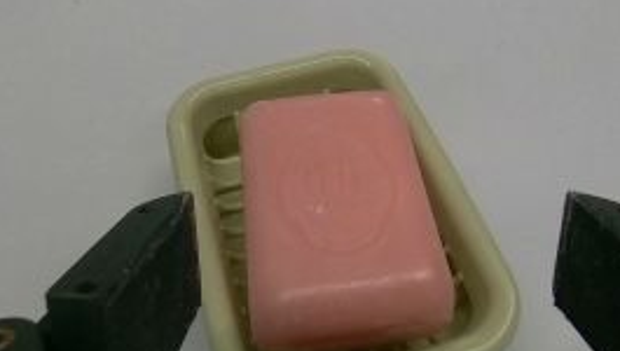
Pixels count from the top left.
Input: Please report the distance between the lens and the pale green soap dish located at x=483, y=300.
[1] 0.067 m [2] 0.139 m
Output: 2
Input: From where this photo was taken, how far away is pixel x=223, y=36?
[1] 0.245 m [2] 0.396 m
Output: 1
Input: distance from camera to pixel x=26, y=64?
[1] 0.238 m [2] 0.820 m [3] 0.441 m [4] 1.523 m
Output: 1
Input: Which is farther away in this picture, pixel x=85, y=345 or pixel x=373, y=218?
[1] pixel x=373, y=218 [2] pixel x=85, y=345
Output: 1
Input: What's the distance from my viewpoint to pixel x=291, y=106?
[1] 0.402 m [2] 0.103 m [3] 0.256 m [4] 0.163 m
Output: 4
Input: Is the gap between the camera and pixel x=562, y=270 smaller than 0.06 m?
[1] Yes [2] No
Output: 2
